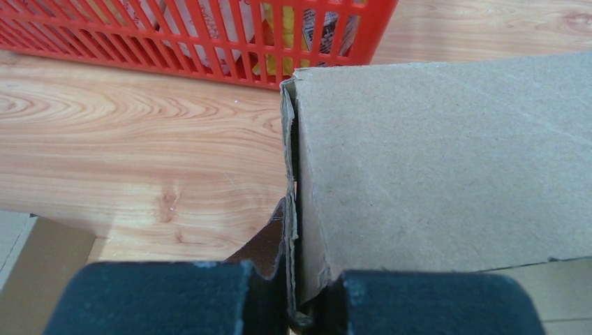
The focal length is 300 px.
<question>Are the gripper fingertips closer than 10cm to the box at pixel (438, 149)?</question>
<answer>yep</answer>
<question>How far are the pincers' tips from the cardboard at pixel (46, 248)? Roughly is fine.</question>
<answer>18cm</answer>
